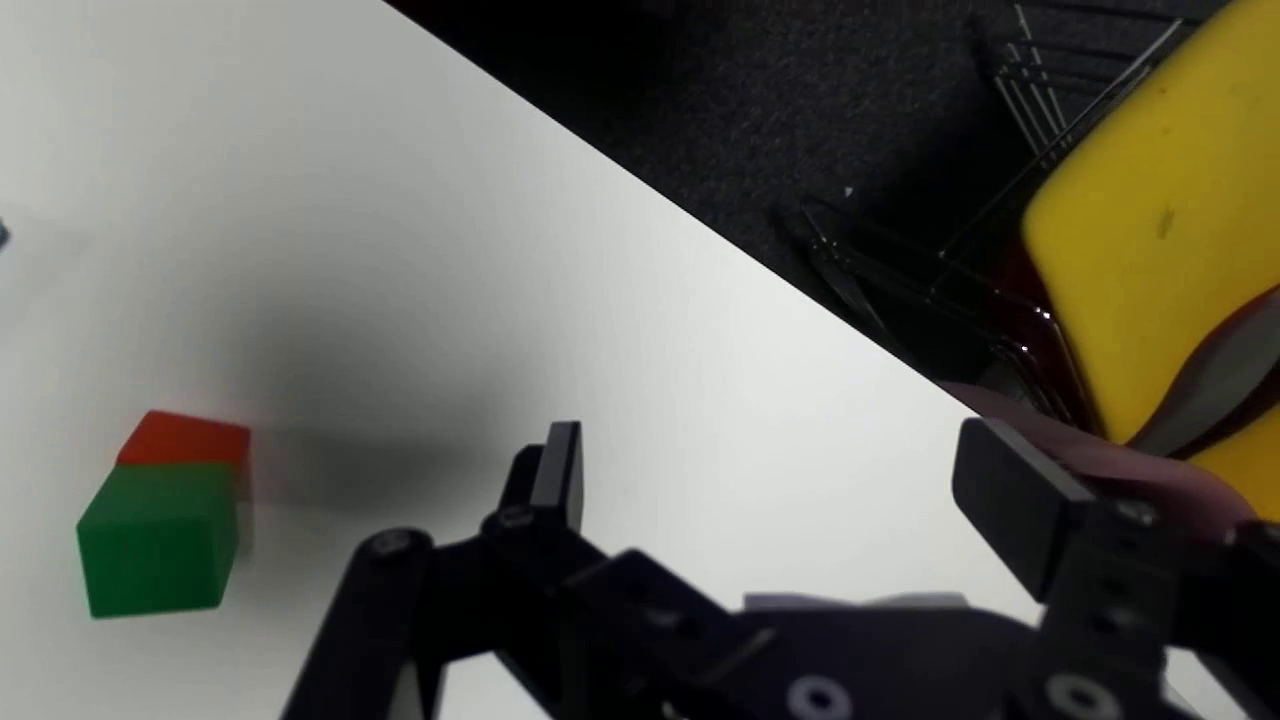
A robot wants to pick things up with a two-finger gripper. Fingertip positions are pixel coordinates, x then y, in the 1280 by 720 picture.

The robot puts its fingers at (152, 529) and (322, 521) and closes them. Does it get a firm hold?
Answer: No

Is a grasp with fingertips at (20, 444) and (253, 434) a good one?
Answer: No

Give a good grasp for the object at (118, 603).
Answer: [[58, 548], [274, 521]]

